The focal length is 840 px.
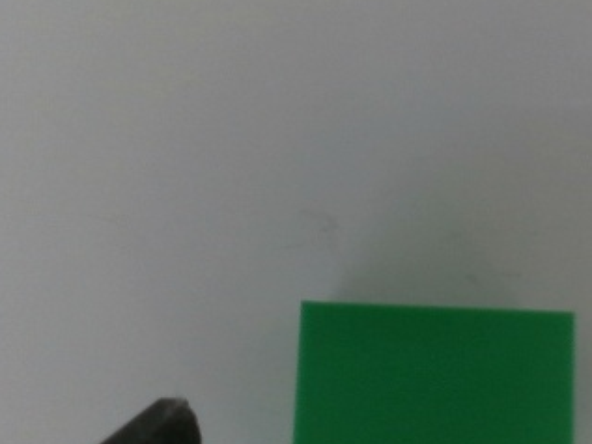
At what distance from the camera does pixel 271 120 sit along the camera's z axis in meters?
0.204

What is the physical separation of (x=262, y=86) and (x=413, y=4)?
4.2 cm

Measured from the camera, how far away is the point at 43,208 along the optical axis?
0.681 ft

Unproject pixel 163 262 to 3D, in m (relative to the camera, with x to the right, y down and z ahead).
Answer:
(-0.031, 0.009, 0.203)

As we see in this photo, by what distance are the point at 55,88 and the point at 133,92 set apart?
0.060 ft

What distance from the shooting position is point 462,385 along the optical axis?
0.143 meters

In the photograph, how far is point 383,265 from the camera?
0.650 feet

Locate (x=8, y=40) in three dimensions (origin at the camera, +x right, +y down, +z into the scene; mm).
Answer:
(-67, -43, 213)

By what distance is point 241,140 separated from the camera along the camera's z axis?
0.205 m

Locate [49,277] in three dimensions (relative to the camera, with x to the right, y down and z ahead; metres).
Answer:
(-0.056, 0.013, 0.206)

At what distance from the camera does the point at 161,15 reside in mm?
210

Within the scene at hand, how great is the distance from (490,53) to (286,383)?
0.093m

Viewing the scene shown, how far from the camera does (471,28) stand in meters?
0.203

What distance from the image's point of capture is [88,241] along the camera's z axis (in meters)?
0.206

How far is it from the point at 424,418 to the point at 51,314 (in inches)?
3.98

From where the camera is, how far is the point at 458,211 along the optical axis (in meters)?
0.198

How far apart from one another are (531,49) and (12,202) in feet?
0.419

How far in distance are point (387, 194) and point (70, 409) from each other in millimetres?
88
